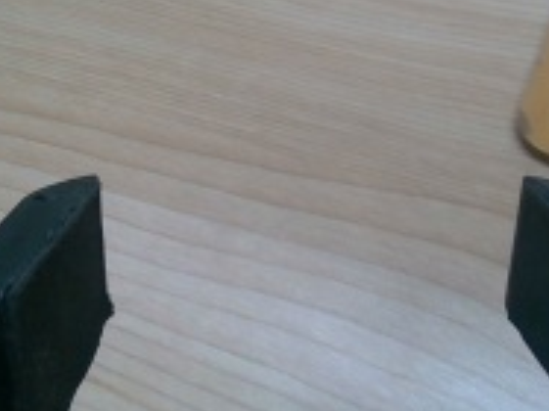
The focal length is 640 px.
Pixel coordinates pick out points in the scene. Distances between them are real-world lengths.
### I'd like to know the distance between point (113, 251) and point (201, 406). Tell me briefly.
My estimate is 2.2 inches.

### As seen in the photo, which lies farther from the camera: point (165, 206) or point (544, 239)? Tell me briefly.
Point (165, 206) is the farther one.

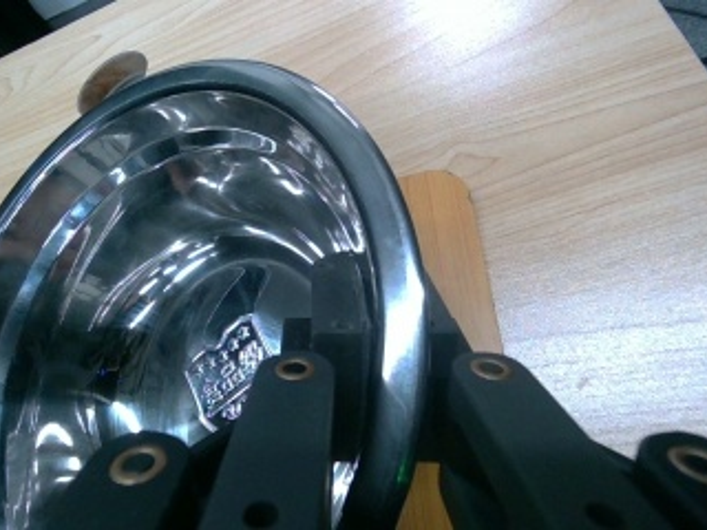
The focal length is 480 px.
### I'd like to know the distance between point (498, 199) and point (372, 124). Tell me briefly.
My estimate is 2.4 inches.

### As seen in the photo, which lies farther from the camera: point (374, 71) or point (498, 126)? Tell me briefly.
Point (374, 71) is the farther one.

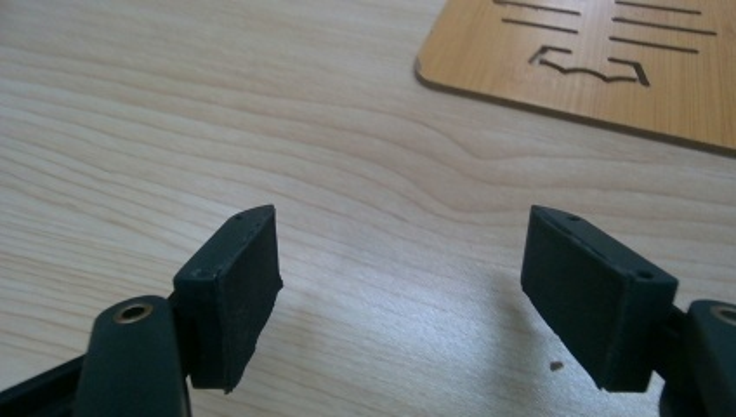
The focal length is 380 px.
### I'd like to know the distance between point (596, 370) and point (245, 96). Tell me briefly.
My estimate is 6.4 inches.

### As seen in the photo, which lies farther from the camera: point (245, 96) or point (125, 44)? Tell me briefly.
Point (125, 44) is the farther one.

